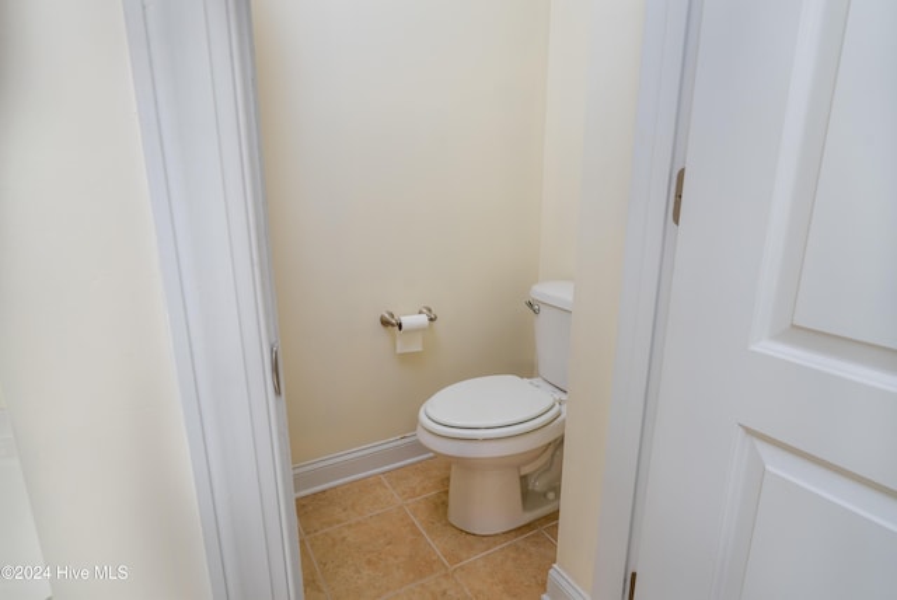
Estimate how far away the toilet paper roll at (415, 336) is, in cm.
183.6
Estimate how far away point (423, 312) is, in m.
1.803
